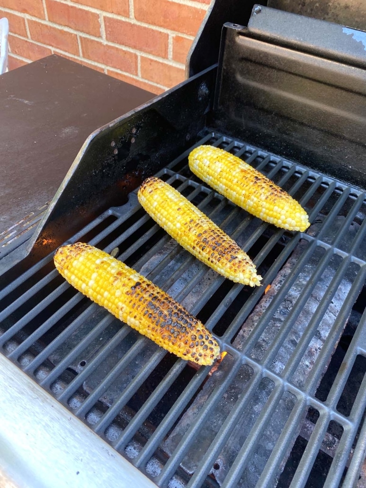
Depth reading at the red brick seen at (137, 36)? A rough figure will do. 1.4 meters
